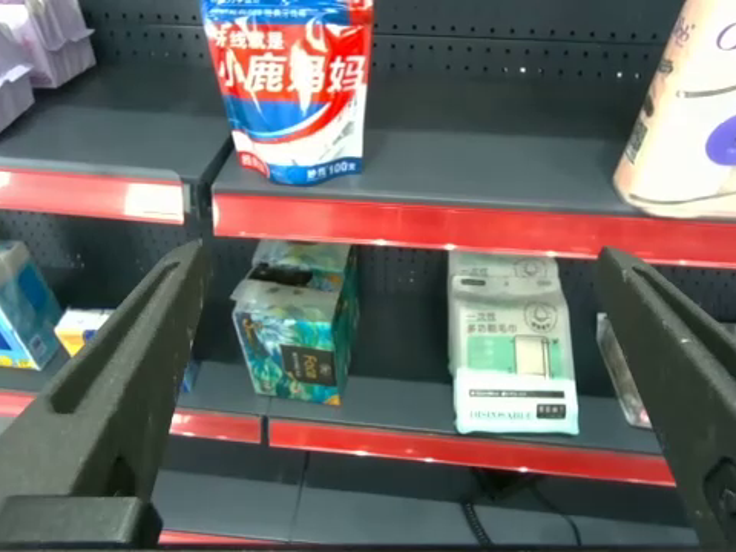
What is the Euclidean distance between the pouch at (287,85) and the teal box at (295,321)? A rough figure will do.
33 cm
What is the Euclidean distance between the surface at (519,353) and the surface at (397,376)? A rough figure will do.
20 cm
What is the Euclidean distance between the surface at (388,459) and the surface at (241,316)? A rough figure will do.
57 cm
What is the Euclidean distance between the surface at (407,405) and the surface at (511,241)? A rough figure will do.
41 cm
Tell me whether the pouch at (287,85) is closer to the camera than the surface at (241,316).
Yes
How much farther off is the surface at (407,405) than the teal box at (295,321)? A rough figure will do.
12 cm
